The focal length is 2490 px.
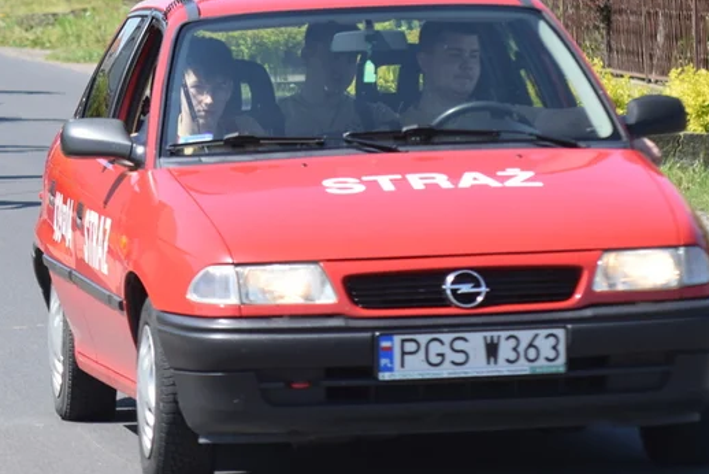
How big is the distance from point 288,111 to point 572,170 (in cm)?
102

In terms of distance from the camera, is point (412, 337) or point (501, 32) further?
point (501, 32)

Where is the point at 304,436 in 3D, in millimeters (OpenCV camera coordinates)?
(-142, 563, 7078)

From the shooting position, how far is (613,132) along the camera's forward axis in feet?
26.5

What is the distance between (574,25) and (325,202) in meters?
20.0

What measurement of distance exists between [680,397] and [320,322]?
1.07 m

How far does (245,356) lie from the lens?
273 inches

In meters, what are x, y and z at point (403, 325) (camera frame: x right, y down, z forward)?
(0.13, 0.24, 6.94)

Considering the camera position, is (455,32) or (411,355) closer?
(411,355)

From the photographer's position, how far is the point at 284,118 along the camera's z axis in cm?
801

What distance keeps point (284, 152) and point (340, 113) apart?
28cm

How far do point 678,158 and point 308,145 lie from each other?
29.1 ft

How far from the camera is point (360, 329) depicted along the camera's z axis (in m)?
6.92

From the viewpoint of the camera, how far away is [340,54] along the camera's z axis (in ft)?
26.6

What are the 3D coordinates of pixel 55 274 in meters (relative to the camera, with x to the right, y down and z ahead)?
(-1.07, 0.14, 8.89)

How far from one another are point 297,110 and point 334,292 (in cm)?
124

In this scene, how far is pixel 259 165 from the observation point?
7.71 m

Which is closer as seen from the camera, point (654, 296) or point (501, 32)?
point (654, 296)

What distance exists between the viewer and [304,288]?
6944mm

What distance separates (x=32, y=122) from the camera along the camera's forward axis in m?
21.3

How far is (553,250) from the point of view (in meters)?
7.00
